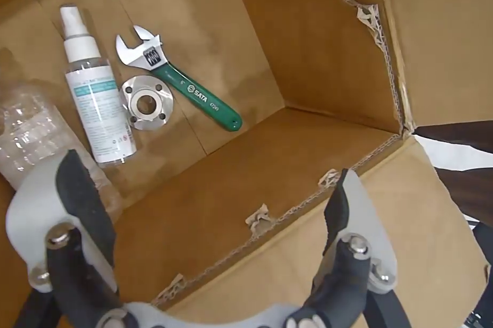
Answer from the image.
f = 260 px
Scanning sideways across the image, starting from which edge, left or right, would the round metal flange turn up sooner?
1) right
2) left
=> 2
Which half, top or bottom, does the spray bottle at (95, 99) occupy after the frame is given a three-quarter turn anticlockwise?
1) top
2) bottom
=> 1
